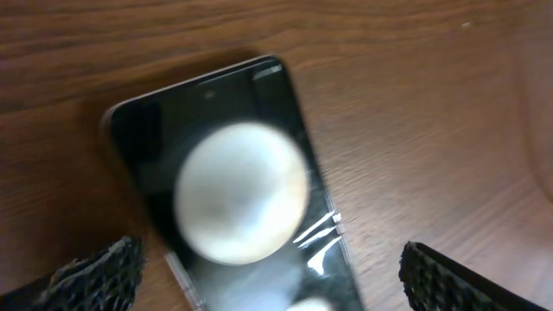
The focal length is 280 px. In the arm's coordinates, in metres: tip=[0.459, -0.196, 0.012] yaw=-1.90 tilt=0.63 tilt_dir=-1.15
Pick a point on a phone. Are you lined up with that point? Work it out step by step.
Phone: at (160, 122)
Spot straight below the gripper: (253, 239)
Offset right in the picture: about -0.034 m
Offset up in the picture: about 0.045 m
Picture right, in the arm's axes = (cos(yaw), sin(yaw)) = (cos(-1.90), sin(-1.90)) = (-0.323, -0.946)
Picture up, in the arm's axes = (-sin(yaw), cos(yaw)) = (0.946, -0.323)
Move = offset right * picture right + offset up * picture up = -0.034 * (-0.323, -0.946) + 0.045 * (0.946, -0.323) = (0.054, 0.018) m
Goal = tip + move = (0.459, -0.196) + (0.054, 0.018) = (0.513, -0.178) m
Length of the move = sqrt(0.054^2 + 0.018^2) = 0.057 m
Lined up (within 0.02 m)? 0.057 >= 0.02, so no
